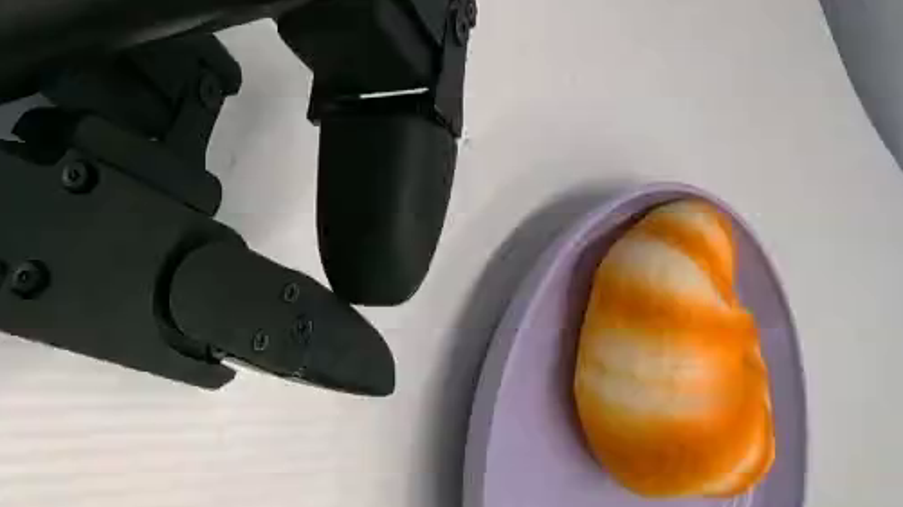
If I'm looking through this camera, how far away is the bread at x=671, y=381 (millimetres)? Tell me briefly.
Seen from the camera, the bread at x=671, y=381 lies at a depth of 227 millimeters.
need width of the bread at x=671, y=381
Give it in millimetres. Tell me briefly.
The estimated width of the bread at x=671, y=381 is 66 millimeters.
